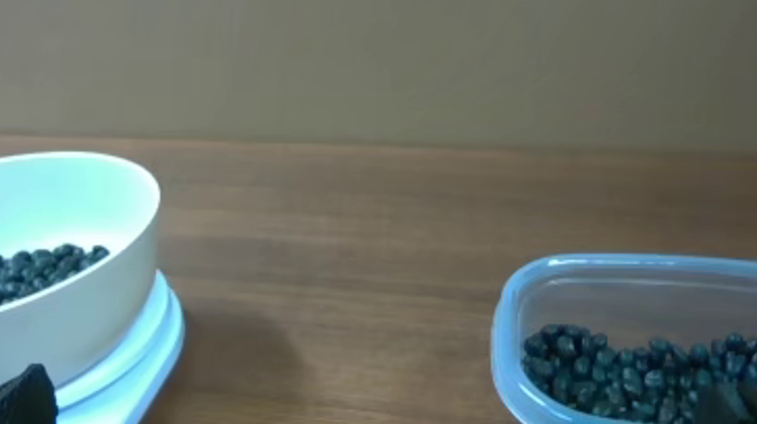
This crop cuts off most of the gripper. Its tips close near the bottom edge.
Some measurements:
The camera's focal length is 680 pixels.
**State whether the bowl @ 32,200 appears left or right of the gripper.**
left

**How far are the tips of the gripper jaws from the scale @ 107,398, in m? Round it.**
about 0.28 meters

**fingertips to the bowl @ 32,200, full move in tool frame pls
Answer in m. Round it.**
left: 0.21 meters, then down: 0.11 meters, then forward: 0.28 meters

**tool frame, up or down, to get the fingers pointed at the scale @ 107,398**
down

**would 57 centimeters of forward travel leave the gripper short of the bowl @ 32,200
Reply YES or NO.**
NO

